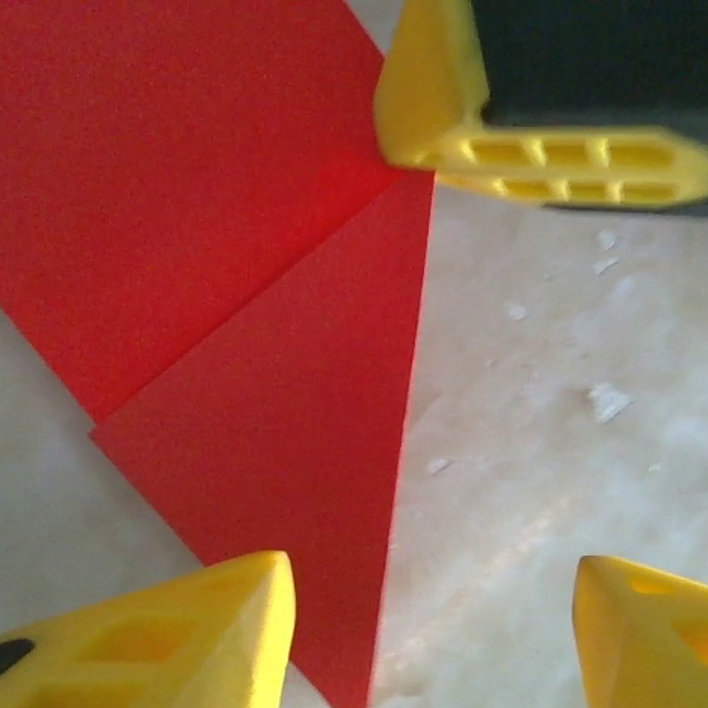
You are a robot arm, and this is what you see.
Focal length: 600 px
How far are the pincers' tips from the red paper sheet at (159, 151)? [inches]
4.4
